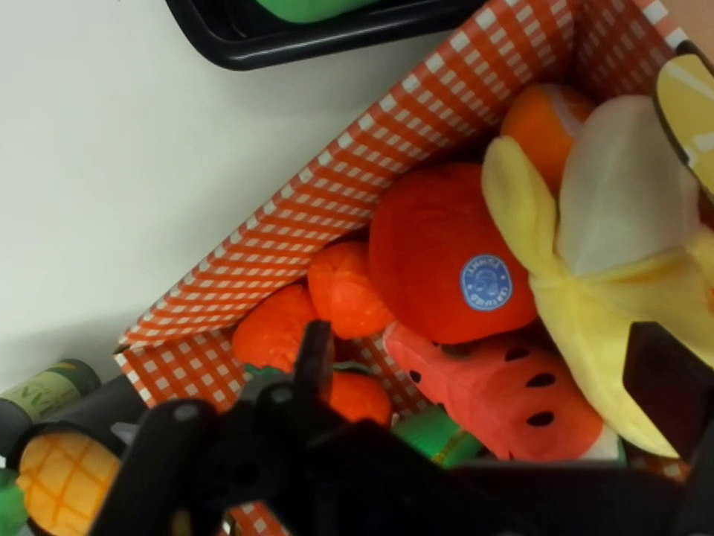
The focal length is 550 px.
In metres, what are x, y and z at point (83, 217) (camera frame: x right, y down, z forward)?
(-0.181, -0.033, 0.366)

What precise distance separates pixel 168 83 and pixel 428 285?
212 millimetres

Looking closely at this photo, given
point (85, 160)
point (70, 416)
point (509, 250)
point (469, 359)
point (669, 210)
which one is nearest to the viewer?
point (669, 210)

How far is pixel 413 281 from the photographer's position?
22.0 centimetres

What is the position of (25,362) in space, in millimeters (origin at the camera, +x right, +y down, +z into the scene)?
(-247, 71, 413)

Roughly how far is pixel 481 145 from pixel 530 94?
48 mm

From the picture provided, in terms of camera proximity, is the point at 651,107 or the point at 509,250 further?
the point at 509,250

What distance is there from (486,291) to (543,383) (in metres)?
0.04

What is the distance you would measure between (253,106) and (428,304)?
0.556ft

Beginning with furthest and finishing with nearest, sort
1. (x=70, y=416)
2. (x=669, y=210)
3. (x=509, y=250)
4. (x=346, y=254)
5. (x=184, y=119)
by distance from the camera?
(x=184, y=119), (x=70, y=416), (x=346, y=254), (x=509, y=250), (x=669, y=210)

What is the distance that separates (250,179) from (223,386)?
0.12m

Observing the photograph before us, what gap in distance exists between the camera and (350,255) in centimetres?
26.8

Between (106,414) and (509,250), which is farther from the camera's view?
(106,414)

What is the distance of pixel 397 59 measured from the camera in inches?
11.39

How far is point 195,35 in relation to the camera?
0.29 meters

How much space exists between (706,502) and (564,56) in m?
0.19

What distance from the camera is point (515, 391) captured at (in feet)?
0.72

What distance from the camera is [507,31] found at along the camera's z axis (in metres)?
0.19

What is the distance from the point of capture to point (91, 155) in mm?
352

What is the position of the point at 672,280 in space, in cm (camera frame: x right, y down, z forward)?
(9.4, 0.4, 16.0)

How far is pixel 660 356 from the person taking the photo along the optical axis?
0.14 meters

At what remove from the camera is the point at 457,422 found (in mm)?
255

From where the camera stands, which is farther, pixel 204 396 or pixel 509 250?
pixel 204 396
